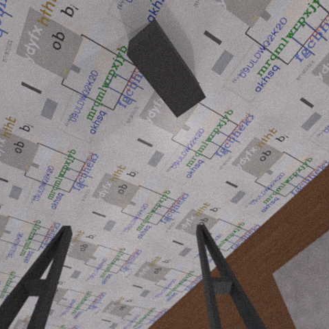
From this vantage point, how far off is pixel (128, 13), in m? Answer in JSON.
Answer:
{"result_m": 0.286}
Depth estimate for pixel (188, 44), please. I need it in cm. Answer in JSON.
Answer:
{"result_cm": 30.7}
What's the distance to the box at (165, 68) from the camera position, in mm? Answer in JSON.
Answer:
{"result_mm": 259}
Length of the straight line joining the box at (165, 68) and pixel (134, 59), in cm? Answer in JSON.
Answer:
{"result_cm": 3.0}
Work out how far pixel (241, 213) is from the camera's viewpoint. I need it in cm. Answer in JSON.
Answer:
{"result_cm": 46.5}
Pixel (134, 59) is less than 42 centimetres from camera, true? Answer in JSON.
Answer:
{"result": true}
